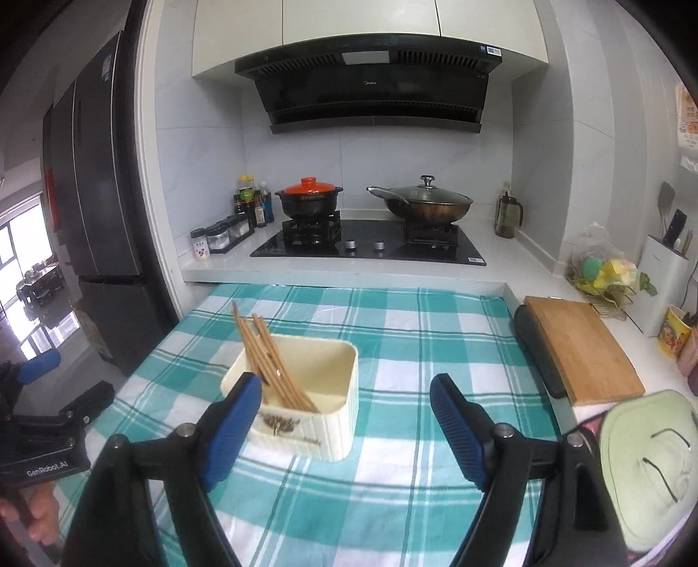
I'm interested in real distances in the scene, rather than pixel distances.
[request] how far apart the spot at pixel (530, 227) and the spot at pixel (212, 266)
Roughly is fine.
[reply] Around 1143 mm, point to point.
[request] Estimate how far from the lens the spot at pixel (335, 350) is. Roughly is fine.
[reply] The camera is 369 mm from the spot at pixel (335, 350).
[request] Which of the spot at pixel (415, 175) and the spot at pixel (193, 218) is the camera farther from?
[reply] The spot at pixel (415, 175), it's more distant.
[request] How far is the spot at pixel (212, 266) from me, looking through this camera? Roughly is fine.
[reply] It's roughly 791 mm from the lens.
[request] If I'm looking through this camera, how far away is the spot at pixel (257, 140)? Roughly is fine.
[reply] Depth: 1053 mm.
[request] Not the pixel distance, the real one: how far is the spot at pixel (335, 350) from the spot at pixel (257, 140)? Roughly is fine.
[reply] The distance is about 1149 mm.
